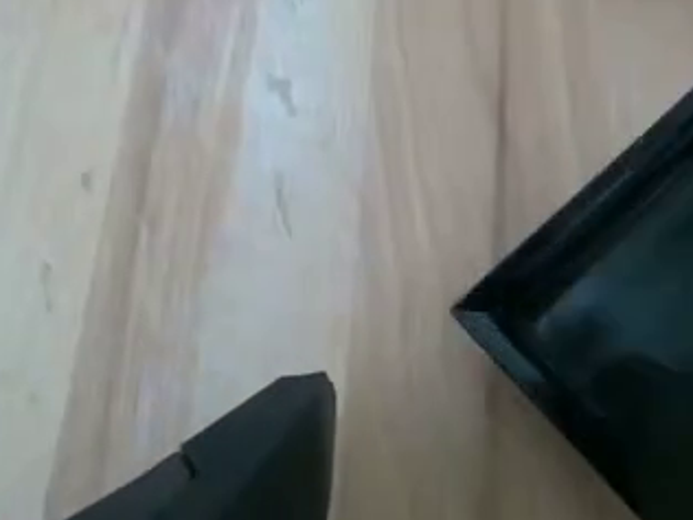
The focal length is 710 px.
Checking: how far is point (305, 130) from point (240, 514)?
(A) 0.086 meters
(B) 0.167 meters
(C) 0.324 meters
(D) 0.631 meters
(A)
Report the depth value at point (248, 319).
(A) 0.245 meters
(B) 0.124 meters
(B)
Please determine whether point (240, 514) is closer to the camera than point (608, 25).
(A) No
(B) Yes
(B)
